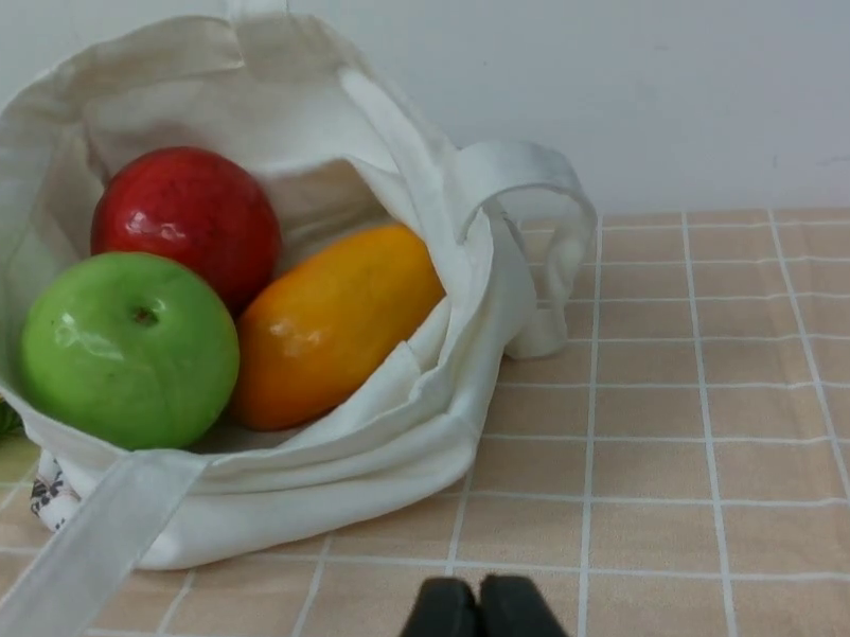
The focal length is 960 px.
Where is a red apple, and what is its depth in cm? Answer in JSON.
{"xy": [182, 210], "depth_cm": 40.7}
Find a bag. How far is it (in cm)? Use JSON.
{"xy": [248, 86], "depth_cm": 43.2}
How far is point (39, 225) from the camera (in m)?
0.39
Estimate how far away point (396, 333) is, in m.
0.42
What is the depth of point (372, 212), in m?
0.46
